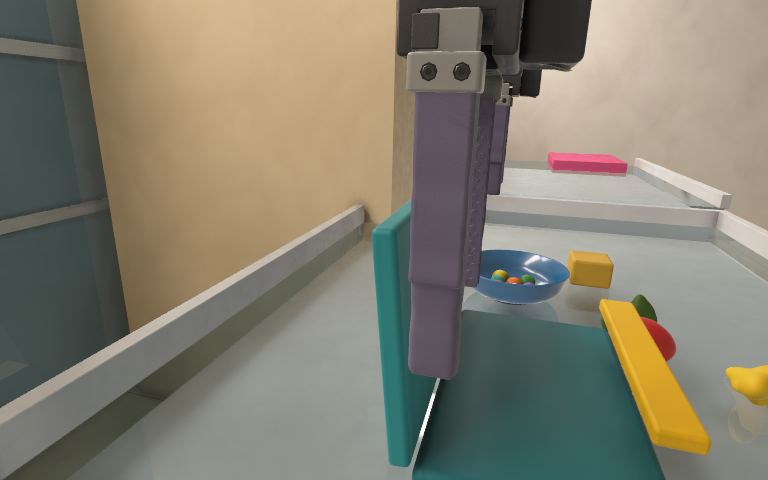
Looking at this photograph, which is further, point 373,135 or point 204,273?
point 204,273

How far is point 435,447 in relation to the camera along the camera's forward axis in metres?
0.30

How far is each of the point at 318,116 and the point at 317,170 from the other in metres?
0.15

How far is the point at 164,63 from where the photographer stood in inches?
51.35

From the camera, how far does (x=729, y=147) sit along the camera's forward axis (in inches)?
147.39

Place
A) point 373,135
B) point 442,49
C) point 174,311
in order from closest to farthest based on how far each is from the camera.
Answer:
point 442,49
point 174,311
point 373,135

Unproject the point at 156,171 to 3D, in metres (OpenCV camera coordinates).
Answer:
(-0.728, -0.219, 1.418)

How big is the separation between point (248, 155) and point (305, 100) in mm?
247

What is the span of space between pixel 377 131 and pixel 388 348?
38.57 inches

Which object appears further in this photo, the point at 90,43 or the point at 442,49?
the point at 90,43

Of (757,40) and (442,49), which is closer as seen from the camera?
(442,49)

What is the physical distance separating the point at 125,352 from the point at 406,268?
1.285 ft

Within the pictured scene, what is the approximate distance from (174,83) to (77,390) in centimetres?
111.2

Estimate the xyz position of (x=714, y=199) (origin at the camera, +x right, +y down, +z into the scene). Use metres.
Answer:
(1.217, -0.149, 1.631)

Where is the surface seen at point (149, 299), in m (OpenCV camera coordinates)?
(-0.834, 0.212, 1.577)

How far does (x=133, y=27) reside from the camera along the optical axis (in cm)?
130.1

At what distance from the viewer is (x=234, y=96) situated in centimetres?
126.9

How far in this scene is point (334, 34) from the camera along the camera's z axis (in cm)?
114.1

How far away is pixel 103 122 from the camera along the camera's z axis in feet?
4.67

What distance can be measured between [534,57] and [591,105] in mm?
4352

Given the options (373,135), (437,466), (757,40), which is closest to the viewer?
(437,466)

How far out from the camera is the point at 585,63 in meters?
3.88

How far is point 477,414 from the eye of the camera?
1.109ft
